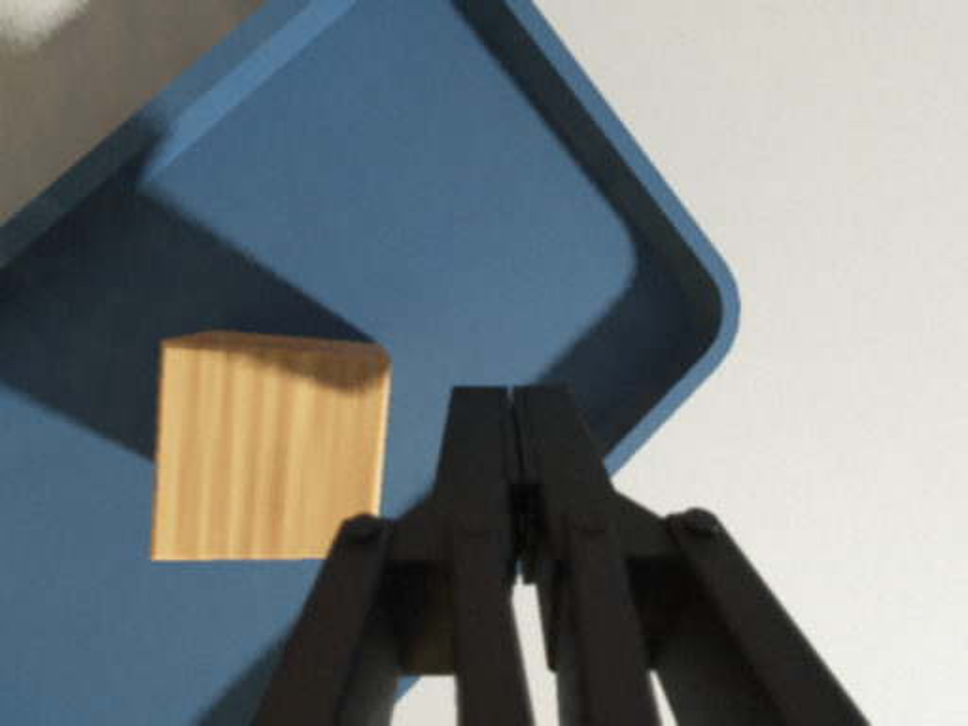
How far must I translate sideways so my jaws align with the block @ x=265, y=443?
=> It's 5.7 cm to the left.
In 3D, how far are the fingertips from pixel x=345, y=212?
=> The fingertips are 10.0 cm from pixel x=345, y=212.
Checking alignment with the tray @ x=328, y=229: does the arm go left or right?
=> Hmm, left.
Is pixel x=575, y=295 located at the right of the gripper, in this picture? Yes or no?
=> Yes.
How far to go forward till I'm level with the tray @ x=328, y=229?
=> About 7.7 cm along the axis.
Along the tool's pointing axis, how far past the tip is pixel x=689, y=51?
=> 12.8 cm forward.
